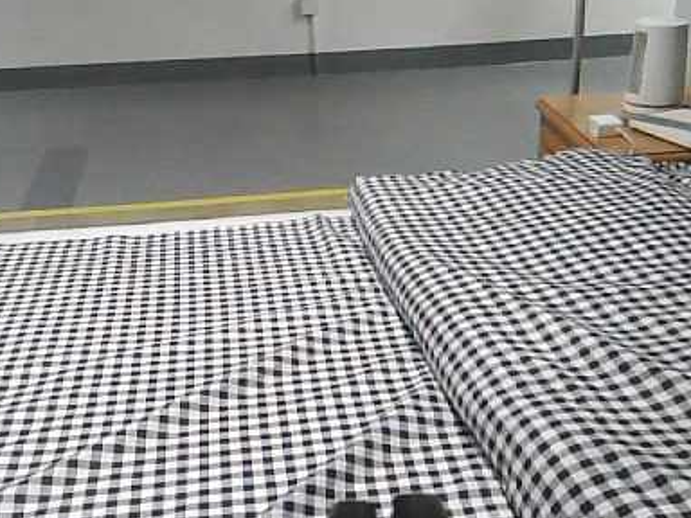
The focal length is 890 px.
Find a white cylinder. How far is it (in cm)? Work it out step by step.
Pixel: (663, 36)
Edges: (631, 60), (685, 65)
Size in pixels = sqrt((685 - 631)^2 + (65 - 60)^2) = 54 px
Actual size: about 11.4 cm
Depth = focal length * actual size / size in pixels = 890 * 11.4 / 54 = 187.9 cm
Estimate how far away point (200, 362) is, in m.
1.050
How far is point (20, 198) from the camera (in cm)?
315.5
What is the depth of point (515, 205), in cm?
127.0
